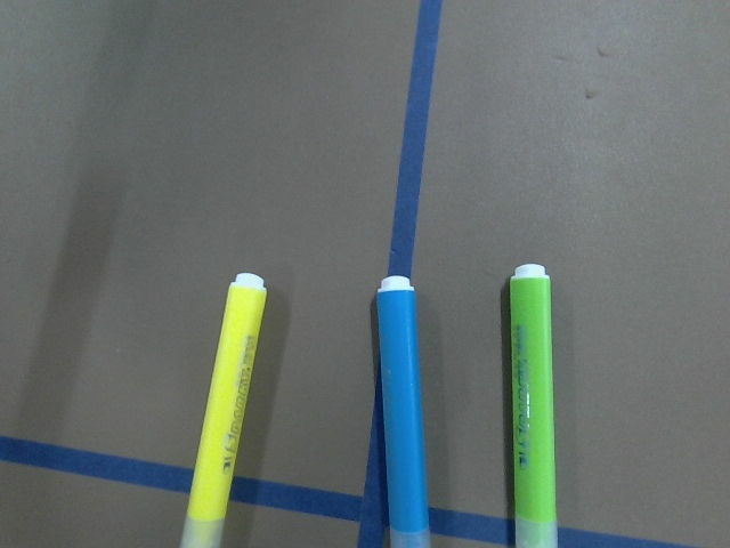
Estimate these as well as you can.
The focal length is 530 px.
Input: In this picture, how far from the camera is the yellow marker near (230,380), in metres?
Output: 0.210 m.
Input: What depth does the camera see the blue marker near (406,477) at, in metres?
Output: 0.200 m.
